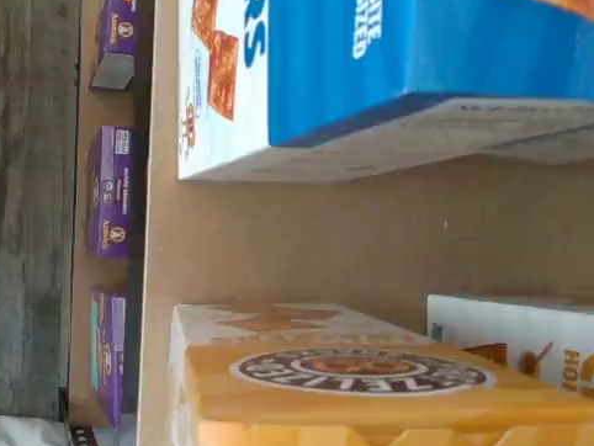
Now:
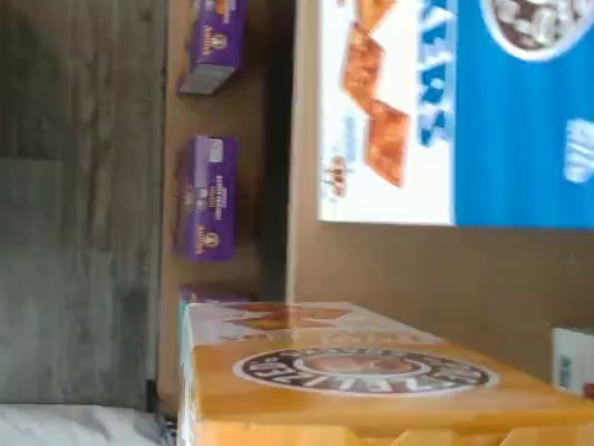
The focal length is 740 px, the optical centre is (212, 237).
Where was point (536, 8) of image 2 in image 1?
out of view
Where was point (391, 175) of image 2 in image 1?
[225, 109]
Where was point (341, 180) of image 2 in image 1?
[192, 129]
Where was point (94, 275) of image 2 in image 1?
[3, 278]
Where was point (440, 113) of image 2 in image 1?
[259, 26]
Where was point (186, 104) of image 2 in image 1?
[98, 98]
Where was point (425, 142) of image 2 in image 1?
[249, 62]
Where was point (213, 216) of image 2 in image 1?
[120, 210]
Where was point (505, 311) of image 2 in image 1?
[378, 279]
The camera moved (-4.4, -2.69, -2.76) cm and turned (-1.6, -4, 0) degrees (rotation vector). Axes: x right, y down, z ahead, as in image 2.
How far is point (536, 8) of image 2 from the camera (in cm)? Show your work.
In image 1: out of view, so can't triangulate
Depth by eye ≈ 18.9 cm
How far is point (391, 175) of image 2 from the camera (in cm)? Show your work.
In image 1: (225, 109)
Lens distortion: small
With the camera's turn undone = (225, 109) rotated by (1.6, 4, 0) degrees = (277, 87)
Parallax in x = 277 - 391 = -114 px
Pixels from centre = 277 - 212 = 65 px
Depth = (focal length × move right - pixels from centre × move ahead) / parallax = (740 × (-4.4) - 65 × (-2.76)) / (-114) = (-3256 - (-179.4)) / (-114) = -3076.6 / (-114) = 27.0 cm
